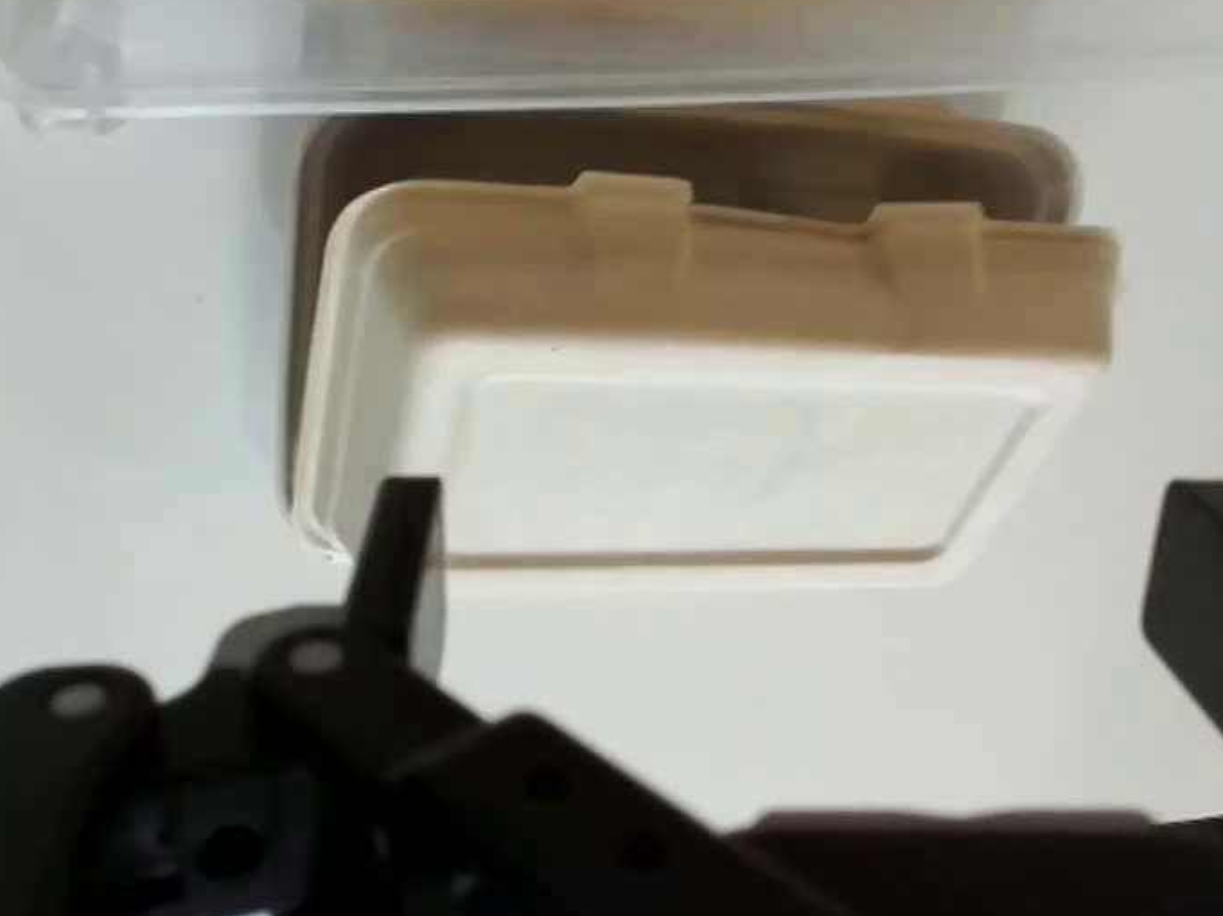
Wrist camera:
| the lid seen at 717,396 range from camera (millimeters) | 341 |
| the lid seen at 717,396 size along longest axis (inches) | 8.2 |
